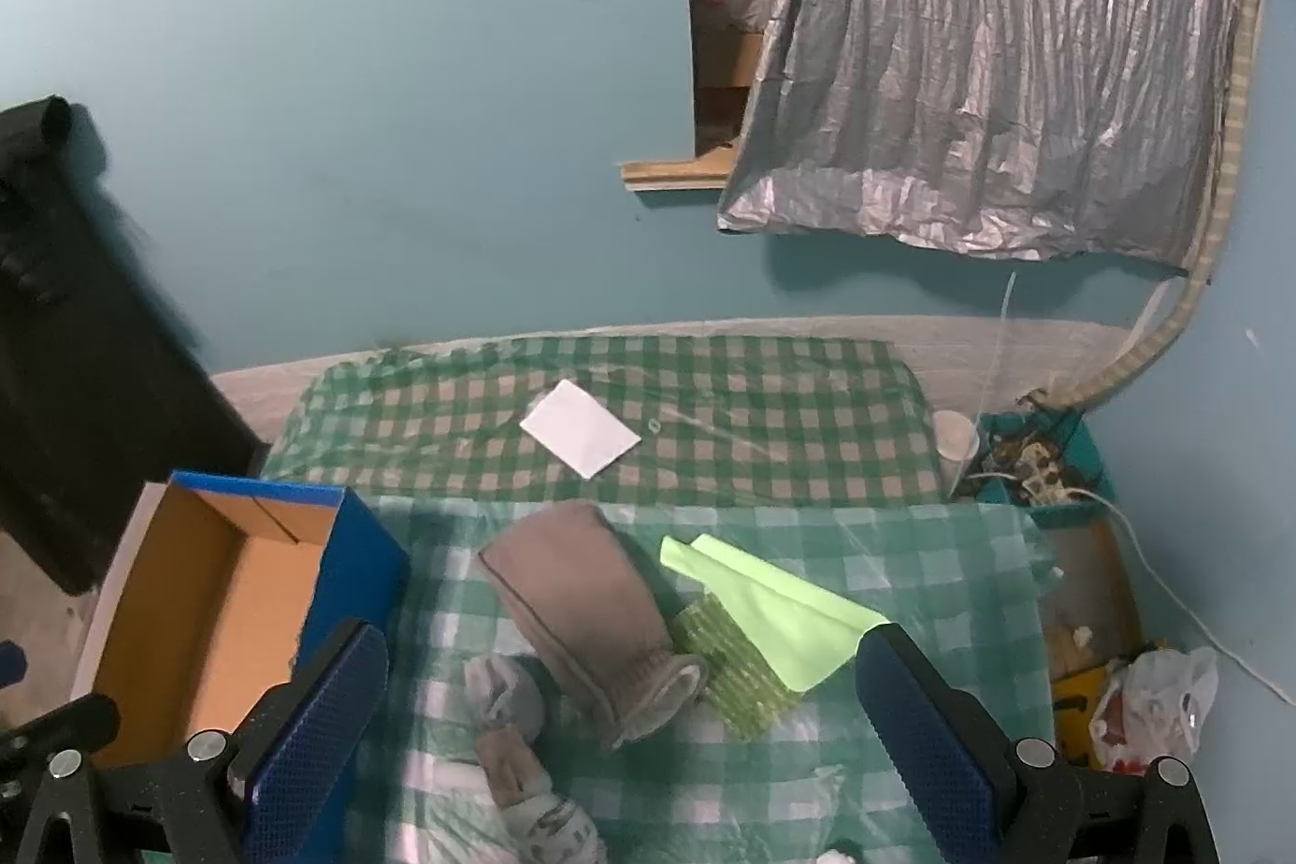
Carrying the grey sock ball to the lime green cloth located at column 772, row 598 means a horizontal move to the right in the frame.
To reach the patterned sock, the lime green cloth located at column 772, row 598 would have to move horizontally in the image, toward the left.
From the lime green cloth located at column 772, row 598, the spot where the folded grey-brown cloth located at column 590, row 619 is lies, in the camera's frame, 0.134 m to the left, 0.003 m down and 0.038 m back.
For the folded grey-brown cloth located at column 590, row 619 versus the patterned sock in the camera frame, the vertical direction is up.
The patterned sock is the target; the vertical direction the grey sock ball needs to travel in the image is down.
